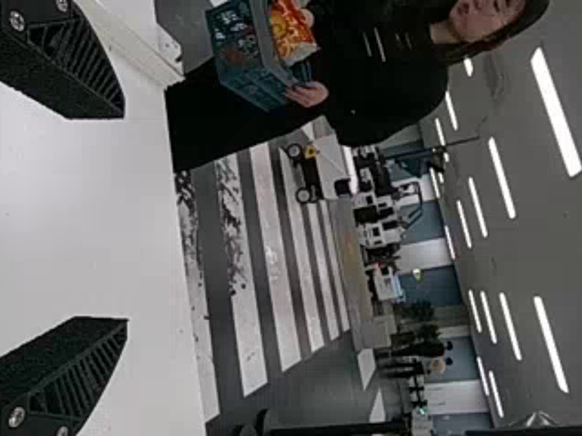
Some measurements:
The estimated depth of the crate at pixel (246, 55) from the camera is 100.9 cm.
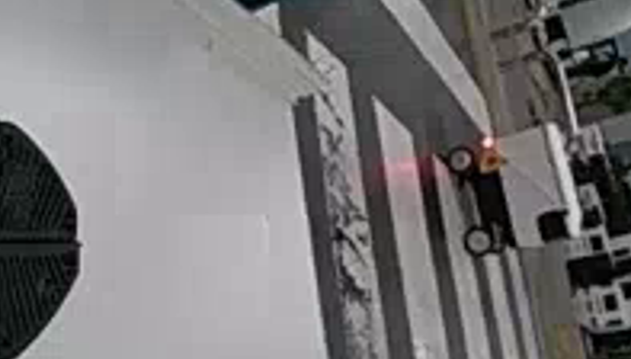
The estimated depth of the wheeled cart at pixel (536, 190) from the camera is 438.8 cm.
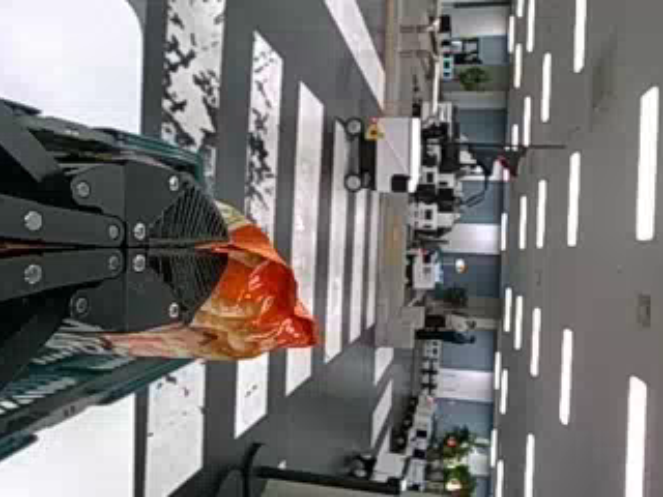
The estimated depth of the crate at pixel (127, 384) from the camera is 36.4 cm.
